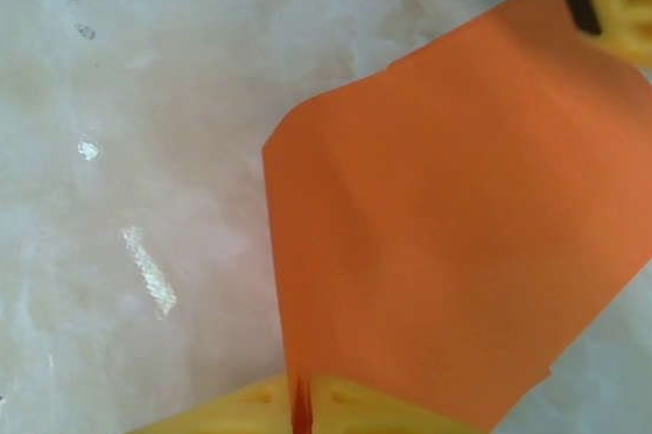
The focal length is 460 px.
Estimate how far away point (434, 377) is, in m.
0.120
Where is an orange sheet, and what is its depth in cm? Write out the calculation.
Pixel: (469, 196)
Edges: (333, 91), (571, 341)
Size in the image = sqrt((571 - 333)^2 + (341 - 91)^2) = 345 px
True size ≈ 10.2 cm
Depth = focal length * true size / size in the image = 460 * 10.2 / 345 = 13.6 cm
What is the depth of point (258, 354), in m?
0.113
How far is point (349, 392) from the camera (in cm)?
8.1
